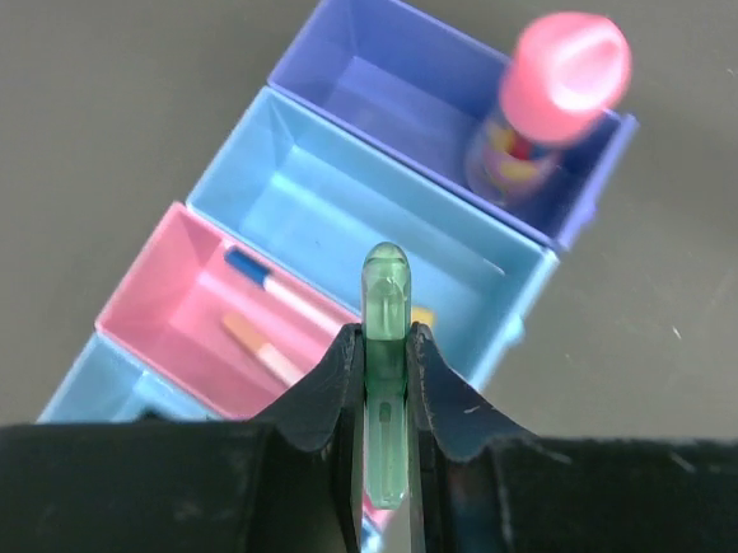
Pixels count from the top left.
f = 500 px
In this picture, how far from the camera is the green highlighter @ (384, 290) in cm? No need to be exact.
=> Approximately 12cm.
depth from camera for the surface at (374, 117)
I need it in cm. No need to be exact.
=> Approximately 32cm.
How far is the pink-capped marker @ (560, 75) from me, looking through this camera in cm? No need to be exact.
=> Approximately 18cm.
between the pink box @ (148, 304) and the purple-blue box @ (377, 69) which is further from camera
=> The purple-blue box.
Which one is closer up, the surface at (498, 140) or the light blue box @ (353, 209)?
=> The surface at (498, 140).
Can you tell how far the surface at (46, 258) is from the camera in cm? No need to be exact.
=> Approximately 33cm.
